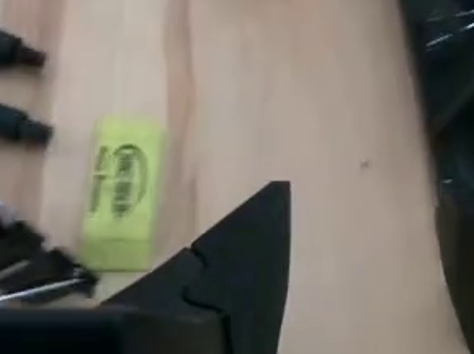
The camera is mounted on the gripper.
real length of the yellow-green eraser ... 5 centimetres
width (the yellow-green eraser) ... 2 centimetres
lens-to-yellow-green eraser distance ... 18 centimetres
